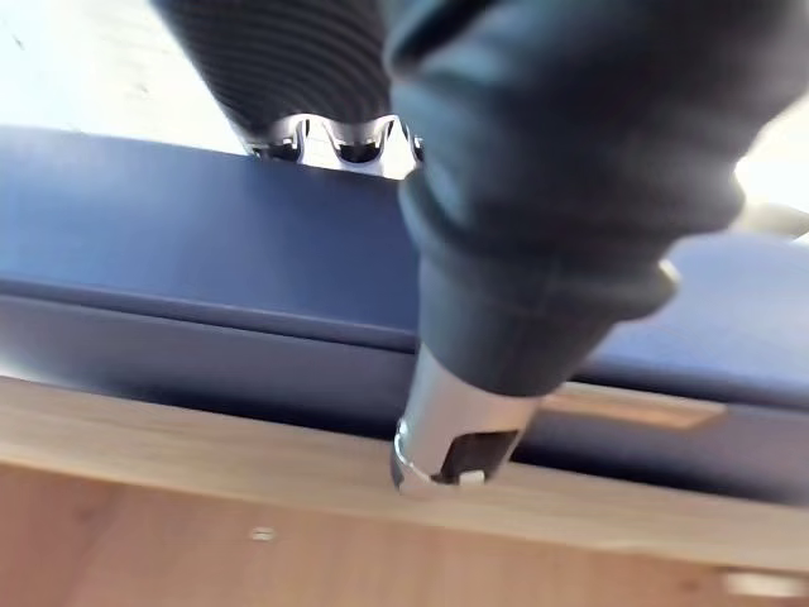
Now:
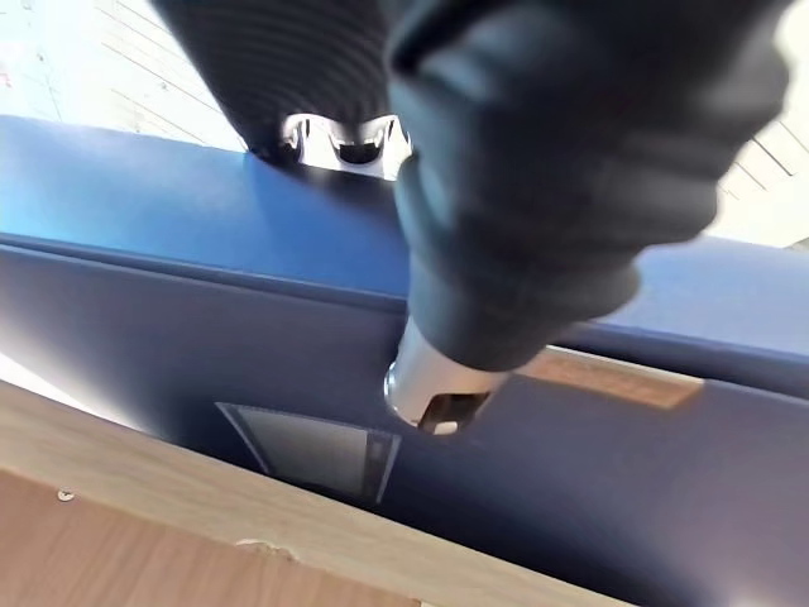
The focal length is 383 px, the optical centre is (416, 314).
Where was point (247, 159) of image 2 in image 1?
on the gripper
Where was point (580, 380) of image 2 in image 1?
moved
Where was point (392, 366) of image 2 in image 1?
moved
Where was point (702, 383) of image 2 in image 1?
moved
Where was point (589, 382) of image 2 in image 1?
moved
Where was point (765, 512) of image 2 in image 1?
out of view
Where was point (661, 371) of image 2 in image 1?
moved
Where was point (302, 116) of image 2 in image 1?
on the gripper
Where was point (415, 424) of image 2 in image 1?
on the gripper
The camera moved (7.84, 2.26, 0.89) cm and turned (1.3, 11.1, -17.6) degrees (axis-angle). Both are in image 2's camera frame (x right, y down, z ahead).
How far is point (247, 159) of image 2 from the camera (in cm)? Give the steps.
Match in image 1: it moves with the camera, so can't triangulate
Depth by eye ~ 10.2 cm
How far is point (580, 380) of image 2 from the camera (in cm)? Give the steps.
Match in image 1: it moved, so can't triangulate
Depth by eye ~ 9.1 cm
